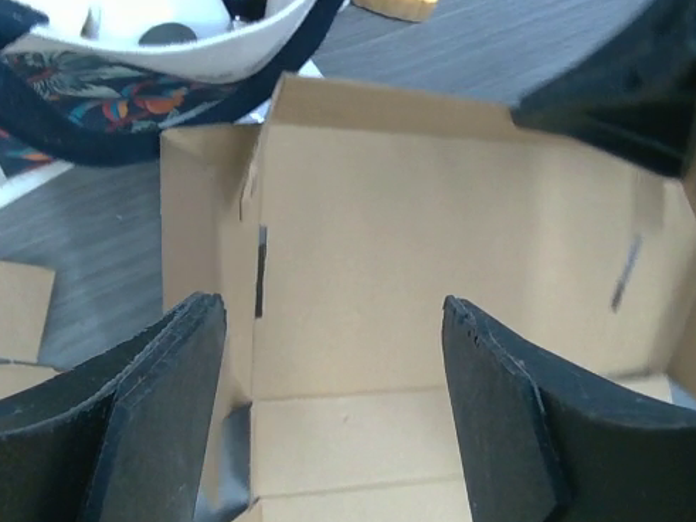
Of pixel 329,193 and pixel 434,335, the more remote from the camera is pixel 434,335.
Of pixel 437,160 and pixel 296,4, the more remote from the camera is pixel 437,160.
The distance from the camera to pixel 461,220 is 349 millimetres.
Looking through the camera, pixel 406,287 is about 357 millimetres away.
Pixel 284,492 appears at a camera distance of 354 millimetres.
A straight line from pixel 329,193 to pixel 406,287 would be 83 millimetres long.
